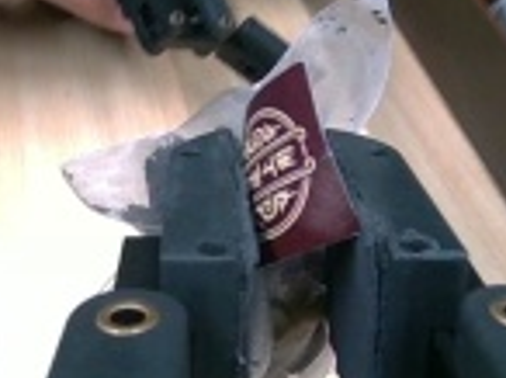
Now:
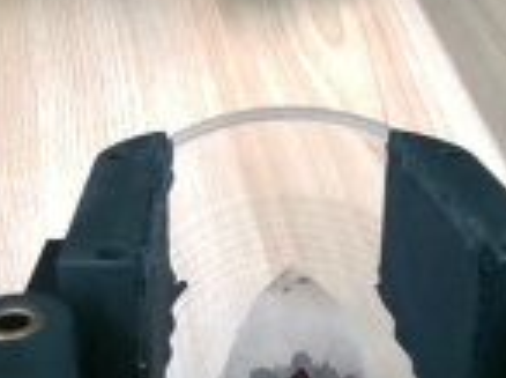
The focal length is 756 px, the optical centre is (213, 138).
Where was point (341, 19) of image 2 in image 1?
hidden
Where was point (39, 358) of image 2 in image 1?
on the gripper
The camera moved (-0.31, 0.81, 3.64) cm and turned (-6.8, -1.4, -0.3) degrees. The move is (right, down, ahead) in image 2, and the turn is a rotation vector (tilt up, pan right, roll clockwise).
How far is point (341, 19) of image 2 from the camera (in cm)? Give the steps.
Match in image 1: hidden, so can't triangulate
Estimated depth ≈ 26.0 cm
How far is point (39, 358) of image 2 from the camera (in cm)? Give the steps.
Match in image 1: it moves with the camera, so can't triangulate
Estimated depth ≈ 6.3 cm
